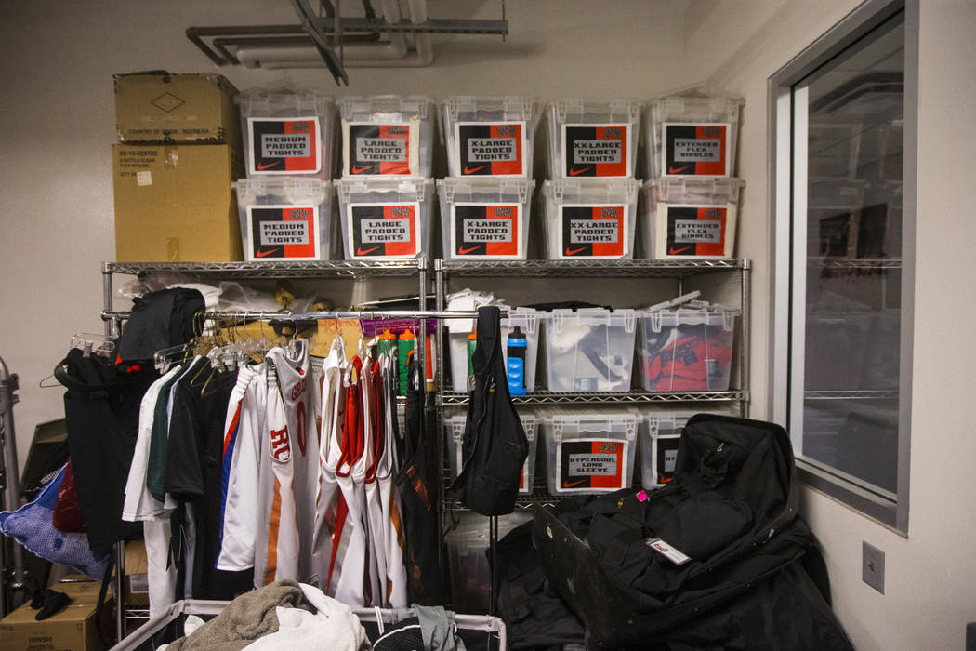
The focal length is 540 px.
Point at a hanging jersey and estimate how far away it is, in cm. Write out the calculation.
Position in the image: (388, 496)
Edges: (384, 355), (395, 607)
Apparent size = sqrt((395 - 384)^2 + (607 - 355)^2) = 252 px
Real size: about 78.4 cm
Distance from the camera = focal length * real size / apparent size = 540 * 78.4 / 252 = 168.0 cm
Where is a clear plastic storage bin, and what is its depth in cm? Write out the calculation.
Position in the image: (689, 218)
Edges: (640, 225), (738, 210)
Apparent size = sqrt((738 - 640)^2 + (225 - 210)^2) = 99 px
Real size: about 38.4 cm
Distance from the camera = focal length * real size / apparent size = 540 * 38.4 / 99 = 209.5 cm
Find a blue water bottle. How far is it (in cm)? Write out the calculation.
Position in the image: (516, 362)
Edges: (515, 394), (516, 326)
Apparent size = sqrt((516 - 515)^2 + (394 - 326)^2) = 68 px
Real size: about 25.2 cm
Distance from the camera = focal length * real size / apparent size = 540 * 25.2 / 68 = 200.1 cm
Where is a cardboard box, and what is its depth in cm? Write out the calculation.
Position in the image: (176, 203)
Edges: (115, 194), (236, 211)
Apparent size = sqrt((236 - 115)^2 + (211 - 194)^2) = 122 px
Real size: about 47.2 cm
Distance from the camera = focal length * real size / apparent size = 540 * 47.2 / 122 = 208.9 cm
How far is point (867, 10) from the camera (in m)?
1.53
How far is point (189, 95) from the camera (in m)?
2.06
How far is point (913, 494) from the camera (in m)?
1.40
